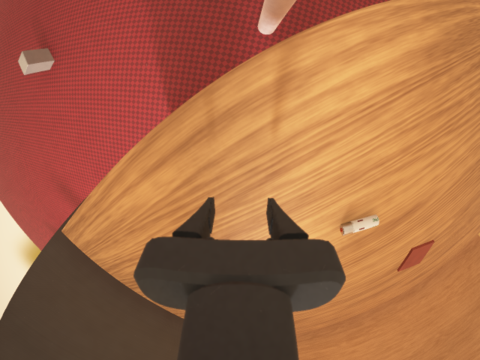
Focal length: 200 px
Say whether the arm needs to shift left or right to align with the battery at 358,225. Easy: right.
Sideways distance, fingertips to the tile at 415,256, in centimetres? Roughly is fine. For the tile at 415,256: 35 centimetres right.
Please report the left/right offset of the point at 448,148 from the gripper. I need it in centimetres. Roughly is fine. 27 centimetres right, more or less.
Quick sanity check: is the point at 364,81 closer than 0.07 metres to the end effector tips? No
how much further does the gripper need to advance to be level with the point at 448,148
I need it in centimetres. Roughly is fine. 2 centimetres.
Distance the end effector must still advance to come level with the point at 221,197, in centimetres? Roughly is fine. Looks like 3 centimetres.
